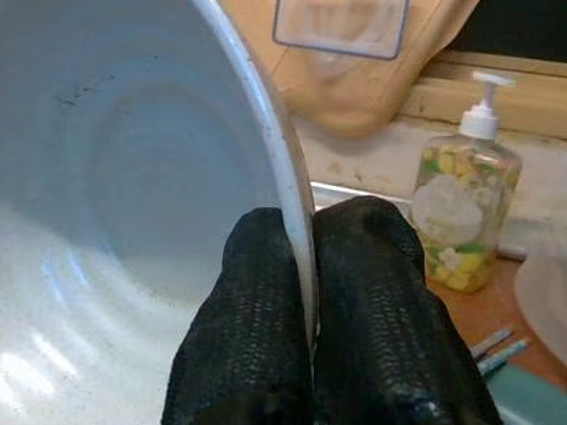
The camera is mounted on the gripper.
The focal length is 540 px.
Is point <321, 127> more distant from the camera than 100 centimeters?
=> No.
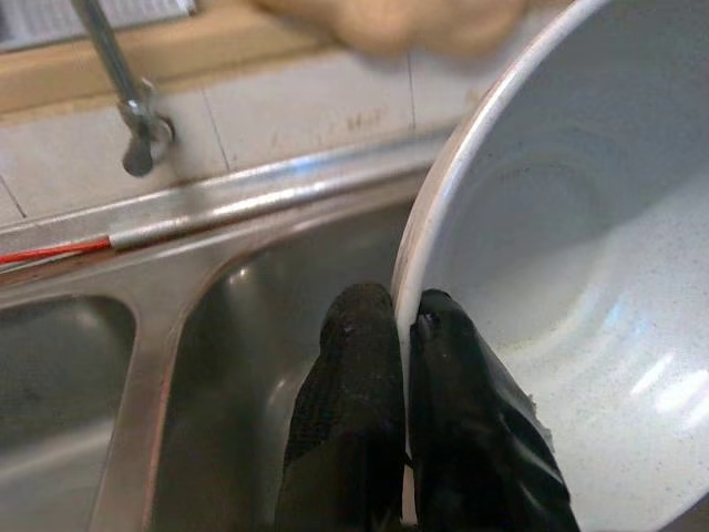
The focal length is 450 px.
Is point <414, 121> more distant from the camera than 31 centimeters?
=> Yes.
